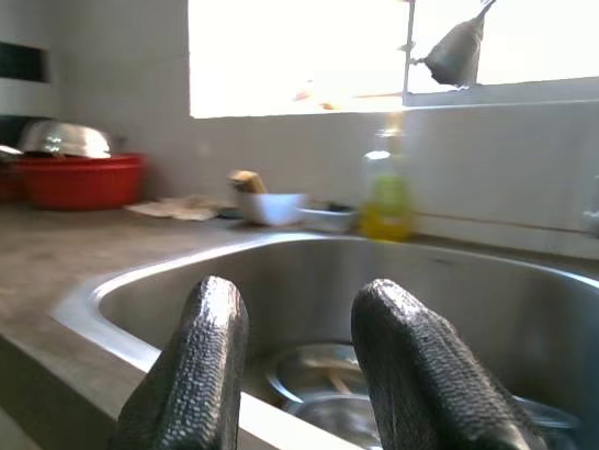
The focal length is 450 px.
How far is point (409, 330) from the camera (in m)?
0.077
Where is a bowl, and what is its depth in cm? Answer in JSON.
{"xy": [264, 209], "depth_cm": 73.7}
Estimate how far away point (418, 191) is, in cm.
67.7
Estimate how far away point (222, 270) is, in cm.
57.6
